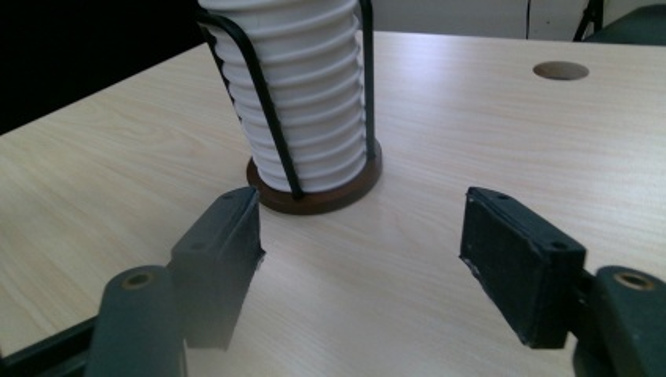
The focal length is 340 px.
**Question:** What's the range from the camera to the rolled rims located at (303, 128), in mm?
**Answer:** 205

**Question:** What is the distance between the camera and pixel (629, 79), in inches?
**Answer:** 12.5

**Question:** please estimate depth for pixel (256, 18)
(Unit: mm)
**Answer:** 165

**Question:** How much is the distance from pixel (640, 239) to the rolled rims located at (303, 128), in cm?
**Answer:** 20.0

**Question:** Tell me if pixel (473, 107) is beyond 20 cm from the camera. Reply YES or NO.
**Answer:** YES

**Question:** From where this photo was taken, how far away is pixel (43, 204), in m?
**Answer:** 0.293

